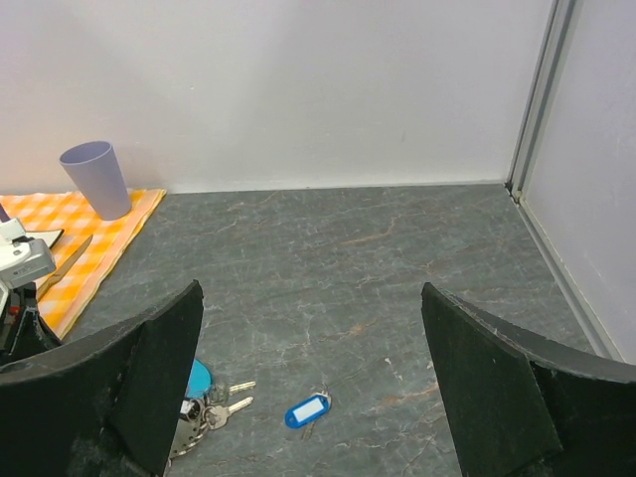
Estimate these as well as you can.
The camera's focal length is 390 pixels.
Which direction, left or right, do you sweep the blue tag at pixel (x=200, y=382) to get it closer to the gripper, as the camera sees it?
right
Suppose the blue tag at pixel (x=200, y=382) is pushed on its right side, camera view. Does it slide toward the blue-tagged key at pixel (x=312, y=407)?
no
